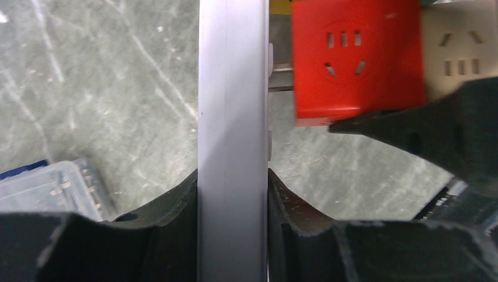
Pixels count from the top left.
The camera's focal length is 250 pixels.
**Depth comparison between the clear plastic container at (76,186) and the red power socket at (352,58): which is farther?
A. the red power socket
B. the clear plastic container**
B. the clear plastic container

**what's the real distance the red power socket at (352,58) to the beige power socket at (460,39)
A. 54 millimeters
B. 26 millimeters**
A. 54 millimeters

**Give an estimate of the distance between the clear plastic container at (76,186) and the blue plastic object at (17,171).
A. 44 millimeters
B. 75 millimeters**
A. 44 millimeters

